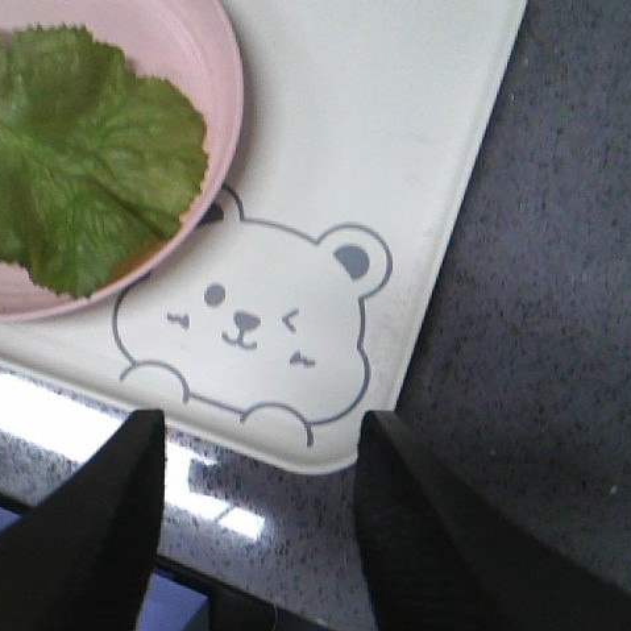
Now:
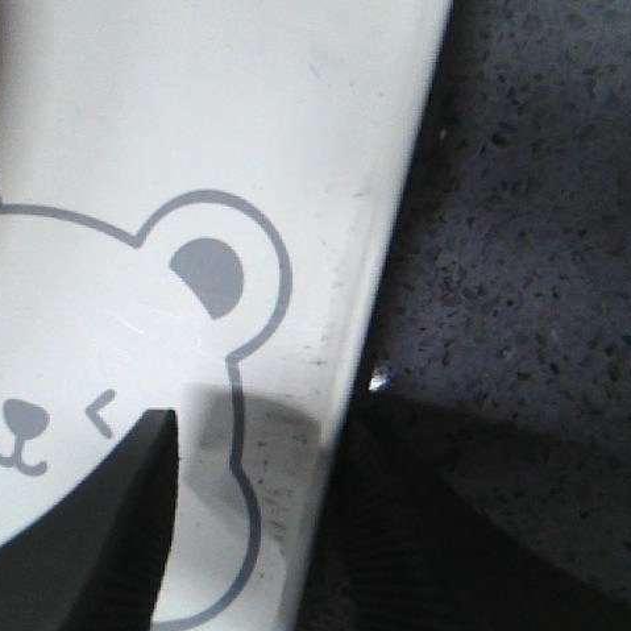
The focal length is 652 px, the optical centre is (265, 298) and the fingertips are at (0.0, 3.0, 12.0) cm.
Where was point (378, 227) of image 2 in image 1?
[439, 247]
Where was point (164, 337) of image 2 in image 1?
[326, 287]
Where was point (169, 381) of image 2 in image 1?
[327, 306]
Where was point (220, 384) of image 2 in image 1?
[354, 309]
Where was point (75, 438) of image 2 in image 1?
[275, 331]
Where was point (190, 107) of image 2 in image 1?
[348, 185]
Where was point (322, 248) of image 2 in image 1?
[408, 254]
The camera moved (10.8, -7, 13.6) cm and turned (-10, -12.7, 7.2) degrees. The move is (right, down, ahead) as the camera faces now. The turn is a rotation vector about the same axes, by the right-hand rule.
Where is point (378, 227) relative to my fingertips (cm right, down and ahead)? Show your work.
Match in image 1: (439, 247)
Lens distortion: small
Corrected for the turn = (439, 247) rotated by (10, 12.7, -7.2) degrees = (599, 85)
Parallax in x = 599 - 378 = 221 px
Pixels from centre = 599 - 265 = 334 px
Depth = (focal length * move right - pixels from centre * move ahead) / parallax = (652 * 10.8 - 334 * 13.6) / 221 = (7041.6 - 4542.4) / 221 = 2499.2 / 221 = 11.3 cm
Right of the camera = (x - centre x) * depth / focal length = (378 - 265) * 11.3 / 652 = 2.0 cm
Down from the camera = (y - centre y) * depth / focal length = (227 - 298) * 11.3 / 652 = -1.2 cm
Offset = (right, down, depth) - fingertips = (2.0, -1.2, 11.3) - (0.0, 3.0, 12.0) = (2.0, -4.2, -0.7) cm
Would the fingertips close on that exact spot? no
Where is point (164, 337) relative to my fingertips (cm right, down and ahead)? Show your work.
Match in image 1: (326, 287)
Lens distortion: small
Corrected for the turn = (326, 287) rotated by (10, 12.7, -7.2) degrees = (471, 150)
Parallax in x = 471 - 164 = 307 px
Pixels from centre = 471 - 265 = 206 px
Depth = (focal length * move right - pixels from centre * move ahead) / parallax = (652 * 10.8 - 206 * 13.6) / 307 = (7041.6 - 2801.6) / 307 = 4240 / 307 = 13.8 cm
Right of the camera = (x - centre x) * depth / focal length = (164 - 265) * 13.8 / 652 = -2.1 cm
Down from the camera = (y - centre y) * depth / focal length = (337 - 298) * 13.8 / 652 = 0.8 cm
Offset = (right, down, depth) - fingertips = (-2.1, 0.8, 13.8) - (0.0, 3.0, 12.0) = (-2.1, -2.2, 1.8) cm
Would the fingertips close on that exact spot? no
